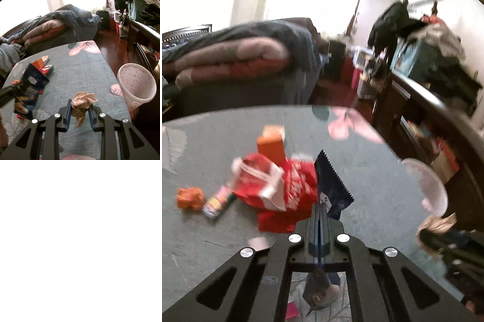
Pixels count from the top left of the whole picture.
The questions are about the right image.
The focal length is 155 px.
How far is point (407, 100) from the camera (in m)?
0.815
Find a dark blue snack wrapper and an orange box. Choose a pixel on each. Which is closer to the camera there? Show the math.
Dark blue snack wrapper: pixel (332, 188), depth ≈ 12.4 cm
Orange box: pixel (272, 143), depth ≈ 19.0 cm
Compare the depths: 12.4 < 19.0
Closer: dark blue snack wrapper
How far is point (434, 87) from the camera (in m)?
0.555
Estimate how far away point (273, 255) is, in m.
0.064
